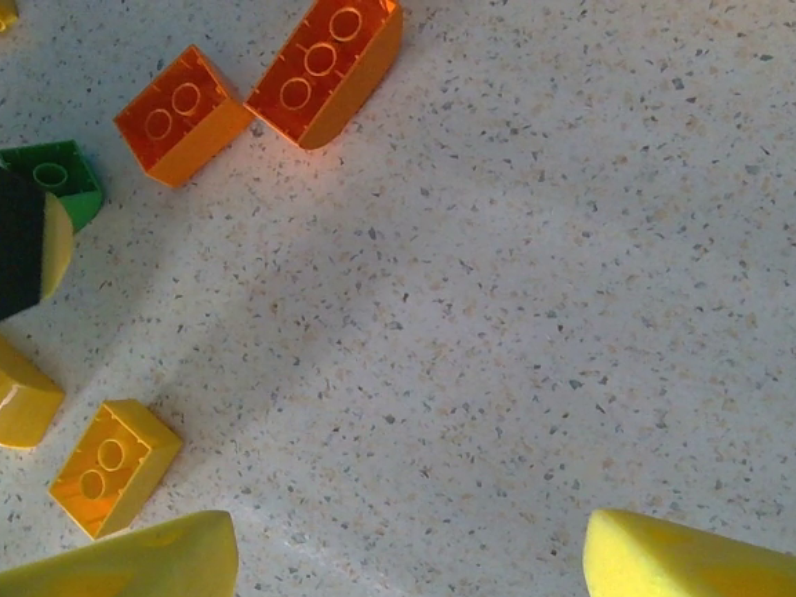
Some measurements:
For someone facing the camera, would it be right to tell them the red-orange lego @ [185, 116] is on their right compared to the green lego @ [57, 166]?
no
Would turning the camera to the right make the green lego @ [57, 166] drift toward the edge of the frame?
yes
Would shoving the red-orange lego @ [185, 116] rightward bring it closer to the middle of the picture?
yes
